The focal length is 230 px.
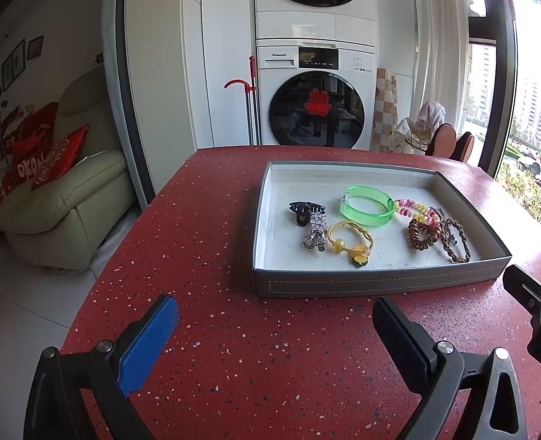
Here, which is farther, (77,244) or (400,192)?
(77,244)

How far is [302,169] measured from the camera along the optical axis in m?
0.34

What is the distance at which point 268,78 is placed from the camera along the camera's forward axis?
0.97 meters

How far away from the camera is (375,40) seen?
2.653 ft

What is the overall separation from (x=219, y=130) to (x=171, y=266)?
42.79 inches

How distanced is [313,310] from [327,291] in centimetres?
1.9

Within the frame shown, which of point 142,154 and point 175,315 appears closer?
point 175,315

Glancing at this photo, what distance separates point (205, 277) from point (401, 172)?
0.32m

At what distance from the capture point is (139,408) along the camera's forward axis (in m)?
0.11

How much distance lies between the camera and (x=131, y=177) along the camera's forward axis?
995 mm

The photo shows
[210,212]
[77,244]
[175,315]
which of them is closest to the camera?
[175,315]

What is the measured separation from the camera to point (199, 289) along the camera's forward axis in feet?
0.66

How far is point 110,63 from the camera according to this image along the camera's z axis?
2.104 feet

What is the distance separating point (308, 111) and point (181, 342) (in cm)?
113.5

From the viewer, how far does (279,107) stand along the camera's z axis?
1.06 m

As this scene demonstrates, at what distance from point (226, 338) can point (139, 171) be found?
1.05 metres

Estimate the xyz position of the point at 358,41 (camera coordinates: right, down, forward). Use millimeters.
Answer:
(418, -873, 822)

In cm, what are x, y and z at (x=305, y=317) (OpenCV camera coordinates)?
(2.8, 7.7, 17.2)

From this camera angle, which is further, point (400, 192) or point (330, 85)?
point (330, 85)

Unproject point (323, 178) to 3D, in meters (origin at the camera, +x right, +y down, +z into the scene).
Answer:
(0.079, -0.063, 0.338)

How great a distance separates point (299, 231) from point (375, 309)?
15.8 centimetres

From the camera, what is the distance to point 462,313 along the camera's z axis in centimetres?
15.0

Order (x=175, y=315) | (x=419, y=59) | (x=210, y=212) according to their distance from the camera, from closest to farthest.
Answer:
(x=175, y=315), (x=210, y=212), (x=419, y=59)
